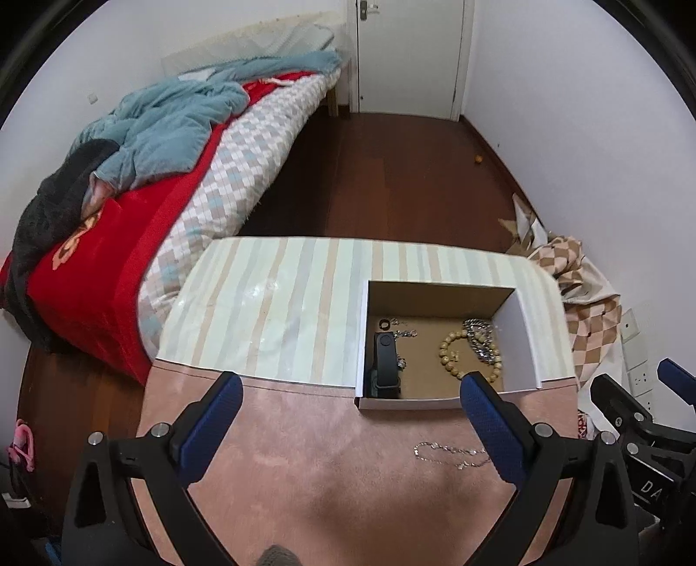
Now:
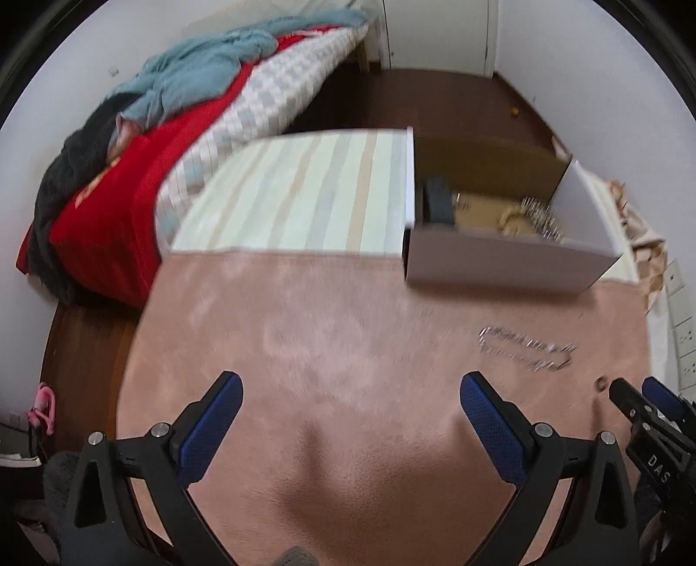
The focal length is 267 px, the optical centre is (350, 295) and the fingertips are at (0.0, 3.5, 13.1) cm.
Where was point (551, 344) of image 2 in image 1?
[473, 449]
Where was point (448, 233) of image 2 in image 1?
[390, 399]
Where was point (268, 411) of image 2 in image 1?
[262, 502]
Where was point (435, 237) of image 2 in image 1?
[379, 401]
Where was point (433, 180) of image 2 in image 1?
[381, 336]
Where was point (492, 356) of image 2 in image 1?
[424, 462]
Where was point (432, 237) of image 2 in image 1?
[376, 401]
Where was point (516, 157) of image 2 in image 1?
[462, 292]
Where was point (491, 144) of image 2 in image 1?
[440, 286]
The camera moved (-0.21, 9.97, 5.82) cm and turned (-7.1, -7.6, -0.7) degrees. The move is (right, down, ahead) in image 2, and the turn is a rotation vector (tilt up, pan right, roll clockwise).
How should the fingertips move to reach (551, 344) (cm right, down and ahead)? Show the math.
Match in image 1: (473, 449)
Lens distortion: too large to triangulate
Depth by eye: about 17.5 cm
Right of the camera: about 16.9 cm
Down from the camera: about 4.1 cm
From the fingertips = (right, down, depth) - fingertips = (16.9, 4.1, 17.5) - (0.0, 3.5, 13.1) = (16.9, 0.6, 4.4) cm
Between the fingers? no
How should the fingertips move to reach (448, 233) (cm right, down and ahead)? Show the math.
Match in image 1: (390, 399)
Lens distortion: too large to triangulate
Depth by eye: about 15.3 cm
Right of the camera: about 6.0 cm
Down from the camera: about -3.8 cm
From the fingertips = (right, down, depth) - fingertips = (6.0, -3.8, 15.3) - (0.0, 3.5, 13.1) = (6.0, -7.3, 2.2) cm
Between the fingers? no
